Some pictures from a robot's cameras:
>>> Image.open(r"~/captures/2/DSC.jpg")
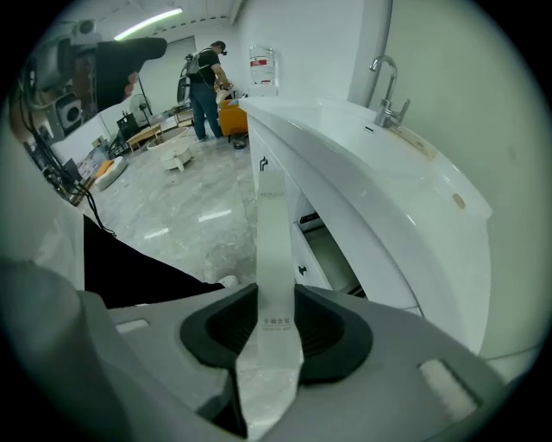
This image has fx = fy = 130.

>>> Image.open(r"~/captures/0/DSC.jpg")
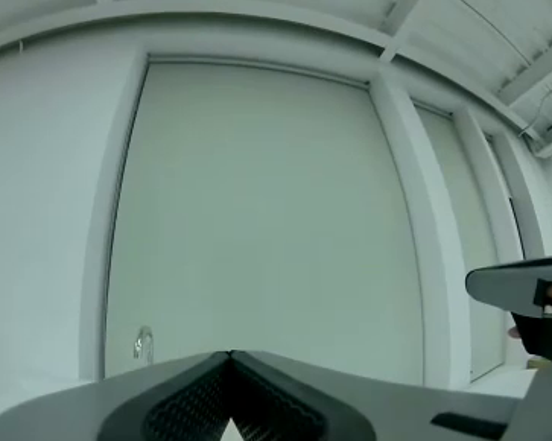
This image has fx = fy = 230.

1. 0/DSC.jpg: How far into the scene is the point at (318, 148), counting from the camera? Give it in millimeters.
1248 millimeters
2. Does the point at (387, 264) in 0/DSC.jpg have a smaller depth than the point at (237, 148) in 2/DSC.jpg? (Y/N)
Y
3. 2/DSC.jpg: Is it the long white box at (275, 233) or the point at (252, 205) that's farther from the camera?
the point at (252, 205)
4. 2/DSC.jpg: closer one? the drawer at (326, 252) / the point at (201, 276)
the drawer at (326, 252)
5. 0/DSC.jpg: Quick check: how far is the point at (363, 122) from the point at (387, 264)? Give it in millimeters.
909 millimeters
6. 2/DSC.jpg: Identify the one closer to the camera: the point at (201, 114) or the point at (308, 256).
the point at (308, 256)
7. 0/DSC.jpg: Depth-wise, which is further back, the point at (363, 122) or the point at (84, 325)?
the point at (363, 122)
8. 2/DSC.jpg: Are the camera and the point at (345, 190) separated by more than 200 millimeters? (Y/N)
N
